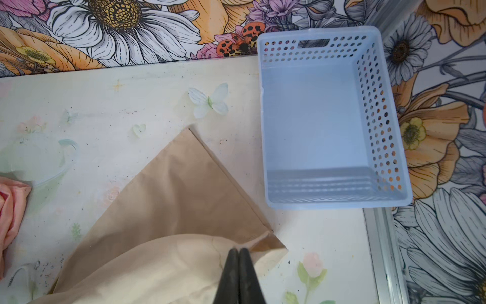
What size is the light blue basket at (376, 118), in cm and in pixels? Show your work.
Real size: about 33.9 cm
Opposite edges: (329, 28), (339, 207)
Size in pixels = sqrt((339 - 329)^2 + (207 - 28)^2) = 179 px
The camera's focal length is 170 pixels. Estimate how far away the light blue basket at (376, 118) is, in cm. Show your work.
Distance from the camera = focal length * real size / size in pixels = 170 * 33.9 / 179 = 32.2 cm
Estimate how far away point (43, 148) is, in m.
0.43
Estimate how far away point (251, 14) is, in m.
0.36
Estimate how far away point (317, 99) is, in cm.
41.5
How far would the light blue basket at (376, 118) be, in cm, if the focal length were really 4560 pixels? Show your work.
Distance from the camera = focal length * real size / size in pixels = 4560 * 33.9 / 179 = 863.6 cm
